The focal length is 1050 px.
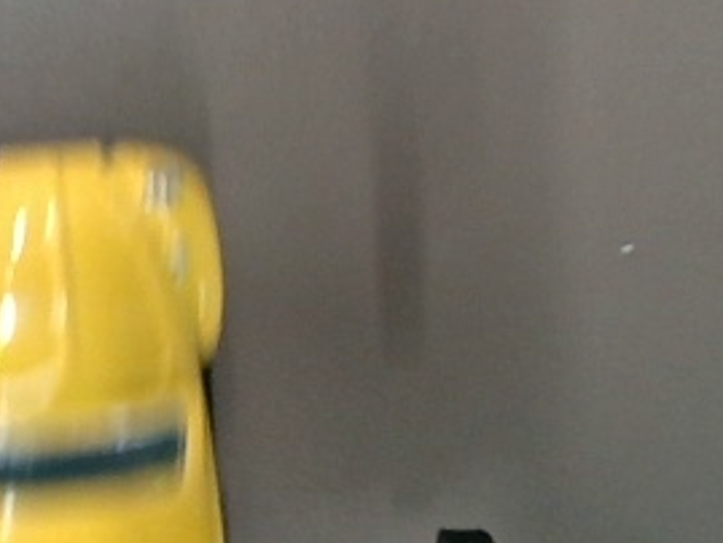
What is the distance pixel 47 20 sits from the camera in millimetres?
150

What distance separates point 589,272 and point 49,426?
3.95 inches

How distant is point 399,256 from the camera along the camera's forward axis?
0.579ft

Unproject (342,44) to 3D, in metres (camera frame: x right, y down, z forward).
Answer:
(-0.003, -0.037, 0.166)

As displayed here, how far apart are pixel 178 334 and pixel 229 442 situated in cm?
4.0

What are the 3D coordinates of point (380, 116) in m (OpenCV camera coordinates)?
(0.003, -0.025, 0.171)

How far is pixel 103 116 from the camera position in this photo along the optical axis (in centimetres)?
15.6

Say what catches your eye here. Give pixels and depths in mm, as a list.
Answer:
- yellow beetle car [71, 439]: 129 mm

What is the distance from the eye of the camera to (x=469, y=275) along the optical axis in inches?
7.14

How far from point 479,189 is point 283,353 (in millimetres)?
43

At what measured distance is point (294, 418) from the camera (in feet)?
0.576

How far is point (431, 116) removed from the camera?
174 mm

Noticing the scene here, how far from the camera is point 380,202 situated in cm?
17.4

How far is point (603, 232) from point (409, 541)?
63 millimetres

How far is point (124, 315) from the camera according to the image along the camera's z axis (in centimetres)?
13.3

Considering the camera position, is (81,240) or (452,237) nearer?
(81,240)
